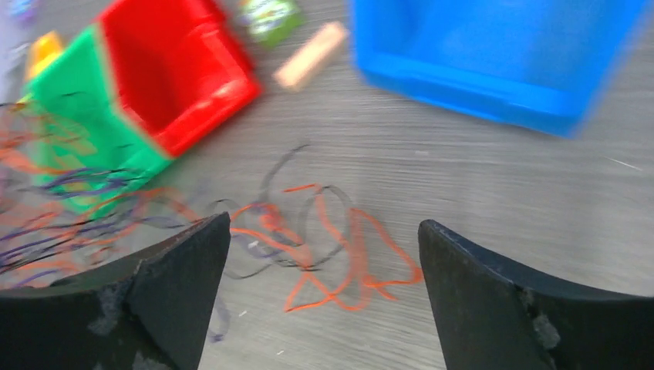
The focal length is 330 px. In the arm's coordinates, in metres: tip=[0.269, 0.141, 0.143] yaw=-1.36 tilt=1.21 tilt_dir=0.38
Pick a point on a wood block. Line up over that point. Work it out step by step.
Wood block: at (314, 55)
Going straight down, the gripper lands at: (392, 251)
Gap right in the image: about -0.060 m
Gap up in the image: about 0.185 m
Image right, in the arm's axes = (cos(yaw), sin(yaw)) = (cos(-1.36), sin(-1.36)) = (0.209, -0.978)
Image up, in the arm's axes = (-sin(yaw), cos(yaw)) = (0.978, 0.209)
Move = gap right * image right + gap up * image up = -0.060 * (0.209, -0.978) + 0.185 * (0.978, 0.209) = (0.168, 0.097) m
New position = tip + move = (0.269, 0.141) + (0.168, 0.097) = (0.437, 0.238) m
Length of the move = sqrt(0.168^2 + 0.097^2) = 0.194 m
Lined up already (within 0.02 m)? 0.194 >= 0.02, so no
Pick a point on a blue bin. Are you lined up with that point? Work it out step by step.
Blue bin: at (505, 61)
Going straight down, the gripper lands at: (392, 251)
Gap right in the image: about 0.100 m
Gap up in the image: about 0.143 m
Image right, in the arm's axes = (cos(yaw), sin(yaw)) = (cos(-1.36), sin(-1.36)) = (0.209, -0.978)
Image up, in the arm's axes = (-sin(yaw), cos(yaw)) = (0.978, 0.209)
Move = gap right * image right + gap up * image up = 0.100 * (0.209, -0.978) + 0.143 * (0.978, 0.209) = (0.161, -0.068) m
New position = tip + move = (0.269, 0.141) + (0.161, -0.068) = (0.430, 0.073) m
Length of the move = sqrt(0.161^2 + (-0.068)^2) = 0.175 m
Lined up (within 0.02 m)? 0.175 >= 0.02, so no
